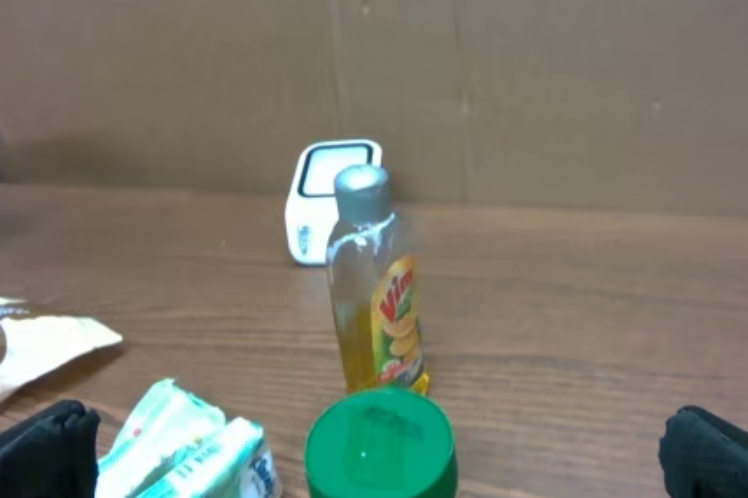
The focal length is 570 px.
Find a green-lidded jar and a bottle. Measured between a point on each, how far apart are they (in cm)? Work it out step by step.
Green-lidded jar: pixel (381, 453), depth: about 23.8 cm
Bottle: pixel (373, 287), depth: about 32.1 cm
Gap in the image plane: about 6.1 cm
Depth gap = 32.1 - 23.8 = 8.3 cm
Total distance = sqrt(gap in the image plane^2 + depth gap^2) = sqrt(6.1^2 + 8.3^2) = 10.3 cm
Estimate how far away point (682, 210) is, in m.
0.590
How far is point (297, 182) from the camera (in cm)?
58.2
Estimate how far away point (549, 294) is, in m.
0.480
